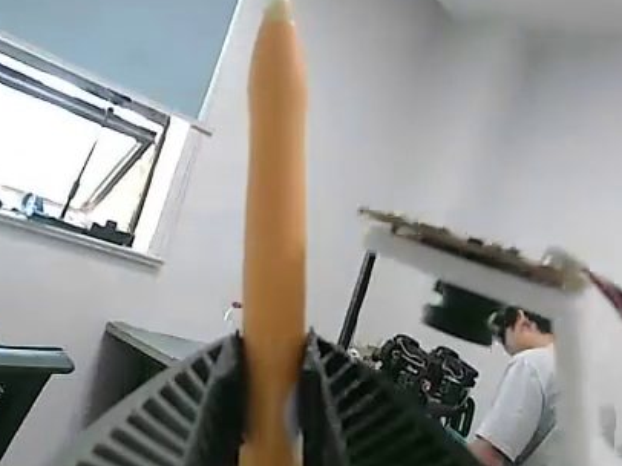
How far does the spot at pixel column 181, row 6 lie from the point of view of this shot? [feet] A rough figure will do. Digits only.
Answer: 8
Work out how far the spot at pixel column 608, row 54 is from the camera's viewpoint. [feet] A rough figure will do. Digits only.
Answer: 10
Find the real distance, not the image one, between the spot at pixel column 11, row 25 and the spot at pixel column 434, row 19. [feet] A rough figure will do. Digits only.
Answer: 7
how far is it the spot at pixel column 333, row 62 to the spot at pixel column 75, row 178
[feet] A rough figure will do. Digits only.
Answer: 4
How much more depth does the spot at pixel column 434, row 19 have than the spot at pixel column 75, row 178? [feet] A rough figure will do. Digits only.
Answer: 4
